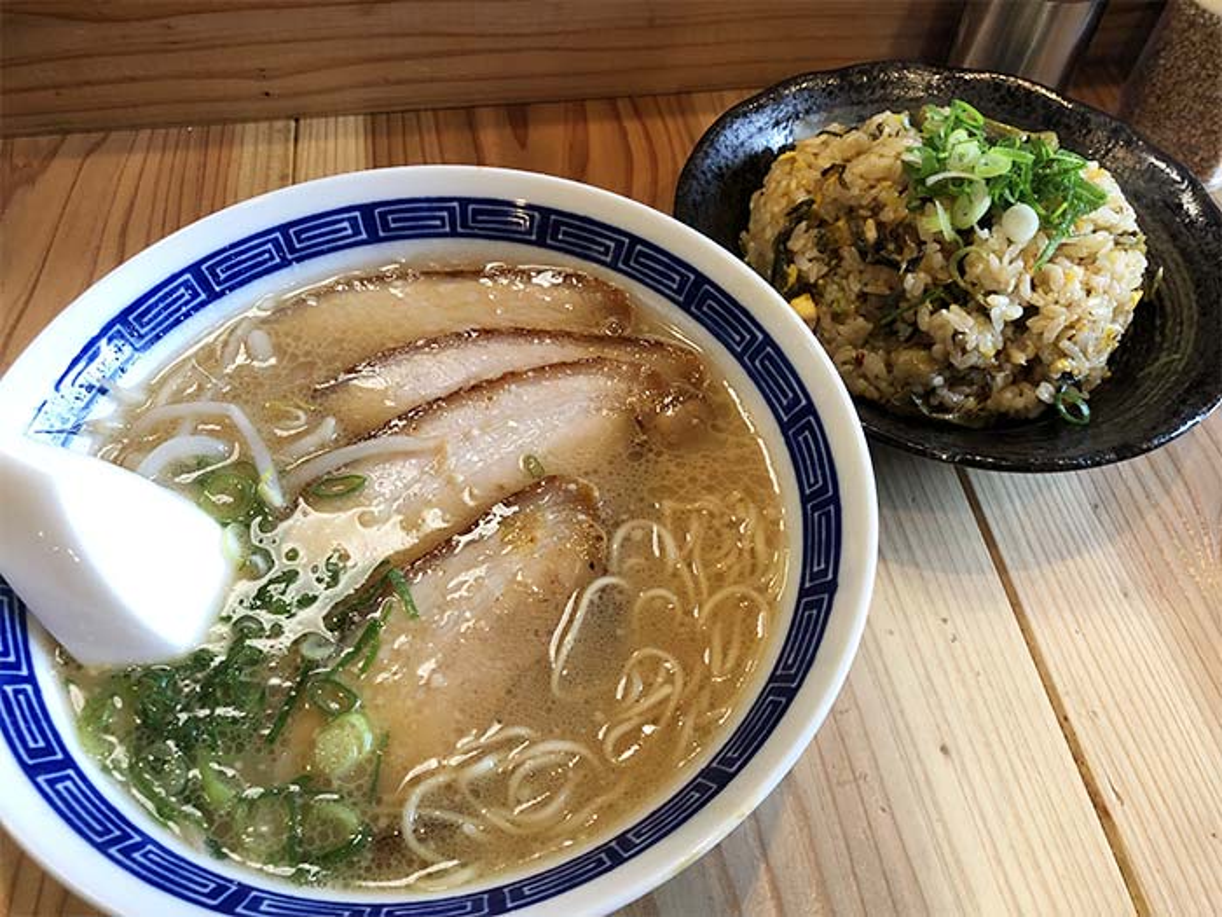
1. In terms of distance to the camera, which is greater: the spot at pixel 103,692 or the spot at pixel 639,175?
The spot at pixel 639,175.
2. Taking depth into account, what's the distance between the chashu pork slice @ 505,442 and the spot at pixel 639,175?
Roughly 5.3 inches.
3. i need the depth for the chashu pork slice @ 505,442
Roughly 13.4 inches.
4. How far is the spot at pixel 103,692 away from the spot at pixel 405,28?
Roughly 8.7 inches.
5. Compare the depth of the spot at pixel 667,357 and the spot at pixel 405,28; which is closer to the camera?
The spot at pixel 667,357.
